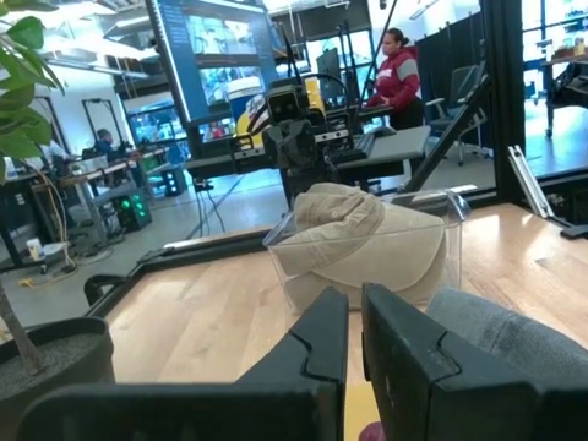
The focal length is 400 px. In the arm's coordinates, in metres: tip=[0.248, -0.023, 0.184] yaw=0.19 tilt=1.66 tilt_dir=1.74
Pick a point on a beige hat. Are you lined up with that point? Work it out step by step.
Beige hat: at (365, 240)
Where the gripper would land if it went straight down: below the image
Offset right in the image ≈ 0.033 m
Offset up in the image ≈ 0.345 m
Image right, in the arm's axes = (cos(yaw), sin(yaw)) = (cos(0.19), sin(0.19)) = (0.982, 0.189)
Image up, in the arm's axes = (-sin(yaw), cos(yaw)) = (-0.189, 0.982)
Move = offset right × image right + offset up × image up = 0.033 × (0.982, 0.189) + 0.345 × (-0.189, 0.982) = (-0.033, 0.345) m
New position = tip + move = (0.248, -0.023) + (-0.033, 0.345) = (0.215, 0.322) m
Distance to move = √((-0.033)² + 0.345²) = 0.347 m
Lined up (within 0.02 m)? 0.347 ≥ 0.02, so no
